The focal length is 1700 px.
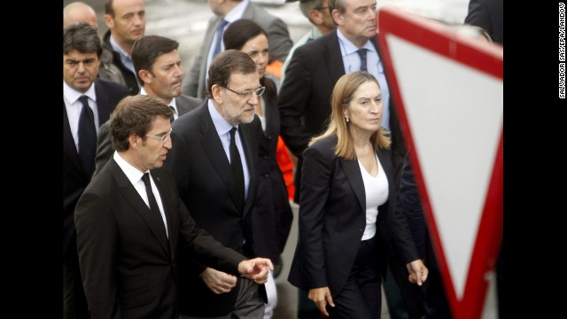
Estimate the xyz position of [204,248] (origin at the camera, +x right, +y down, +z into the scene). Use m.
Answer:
(-0.44, 0.49, 9.42)

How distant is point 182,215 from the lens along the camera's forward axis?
9271 millimetres

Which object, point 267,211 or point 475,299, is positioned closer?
point 475,299

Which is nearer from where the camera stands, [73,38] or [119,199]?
[119,199]

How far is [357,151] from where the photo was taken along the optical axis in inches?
404

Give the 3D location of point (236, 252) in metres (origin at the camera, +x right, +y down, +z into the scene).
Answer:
(-0.26, 0.52, 9.38)

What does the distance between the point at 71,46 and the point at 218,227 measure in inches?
94.8

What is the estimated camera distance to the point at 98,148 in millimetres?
10178

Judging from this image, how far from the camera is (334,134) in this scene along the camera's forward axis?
10331mm

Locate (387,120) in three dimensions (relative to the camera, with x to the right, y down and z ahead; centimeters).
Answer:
(77, -29, 1259)

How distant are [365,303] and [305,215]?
671mm

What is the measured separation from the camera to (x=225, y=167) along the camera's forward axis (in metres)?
10.1

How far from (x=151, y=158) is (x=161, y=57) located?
2.66m

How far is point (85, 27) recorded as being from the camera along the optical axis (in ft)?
39.6

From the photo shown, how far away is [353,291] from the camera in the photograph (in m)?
10.1

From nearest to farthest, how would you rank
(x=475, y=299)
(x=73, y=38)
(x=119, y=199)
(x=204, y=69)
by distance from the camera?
(x=475, y=299)
(x=119, y=199)
(x=73, y=38)
(x=204, y=69)

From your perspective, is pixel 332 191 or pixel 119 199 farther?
pixel 332 191

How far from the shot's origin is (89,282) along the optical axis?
27.0 ft

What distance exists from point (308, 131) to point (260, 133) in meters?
1.98

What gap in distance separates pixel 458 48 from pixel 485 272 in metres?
0.50

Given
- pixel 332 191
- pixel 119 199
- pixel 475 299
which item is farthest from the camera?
pixel 332 191

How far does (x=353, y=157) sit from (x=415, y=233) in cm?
107

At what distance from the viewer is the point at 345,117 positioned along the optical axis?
10.4m
